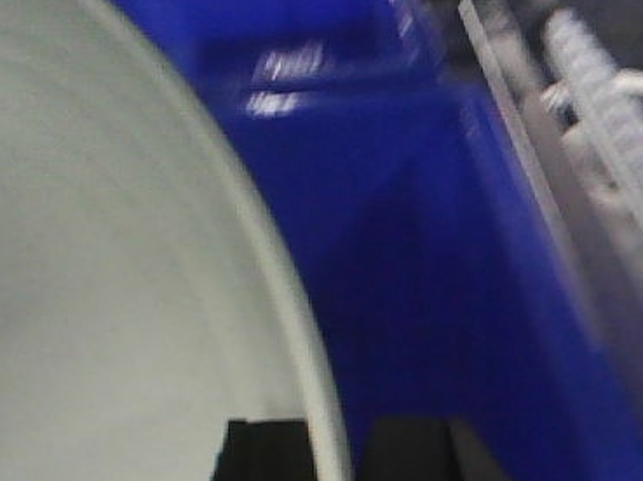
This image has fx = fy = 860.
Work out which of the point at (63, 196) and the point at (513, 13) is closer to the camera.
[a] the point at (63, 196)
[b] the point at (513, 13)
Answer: [a] the point at (63, 196)
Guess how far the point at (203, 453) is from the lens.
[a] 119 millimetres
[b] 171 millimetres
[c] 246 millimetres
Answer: [b] 171 millimetres
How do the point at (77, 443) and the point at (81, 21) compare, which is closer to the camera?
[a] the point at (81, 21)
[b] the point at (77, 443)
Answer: [a] the point at (81, 21)
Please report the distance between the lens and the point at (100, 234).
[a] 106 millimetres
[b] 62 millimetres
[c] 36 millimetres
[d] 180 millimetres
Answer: [d] 180 millimetres
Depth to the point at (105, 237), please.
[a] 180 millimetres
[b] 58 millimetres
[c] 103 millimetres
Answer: [a] 180 millimetres
